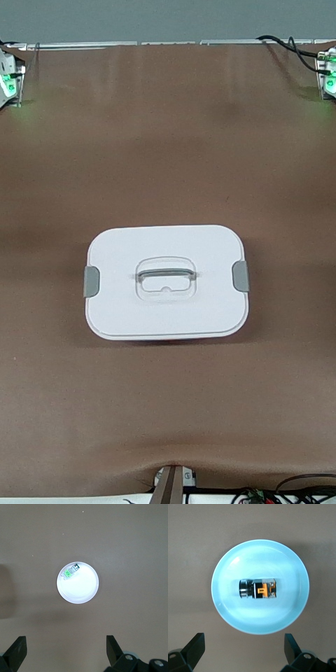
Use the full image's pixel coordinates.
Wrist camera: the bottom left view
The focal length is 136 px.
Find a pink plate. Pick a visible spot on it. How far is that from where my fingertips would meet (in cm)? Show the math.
Where the fingertips would meet: at (66, 637), depth: about 16.4 cm
Pink plate: at (81, 591), depth: about 61.4 cm
Ahead = object depth - fingertip depth = 61.4 - 16.4 = 45.0 cm
Right of the fingertips: about 3.9 cm
Down from the fingertips: about -4.6 cm
Total distance = sqrt(ahead^2 + right^2 + down^2) = sqrt(45.0^2 + 3.9^2 + (-4.6)^2) = 45.4 cm
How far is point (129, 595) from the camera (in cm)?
61.1
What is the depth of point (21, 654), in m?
0.137
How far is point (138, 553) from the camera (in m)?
0.593
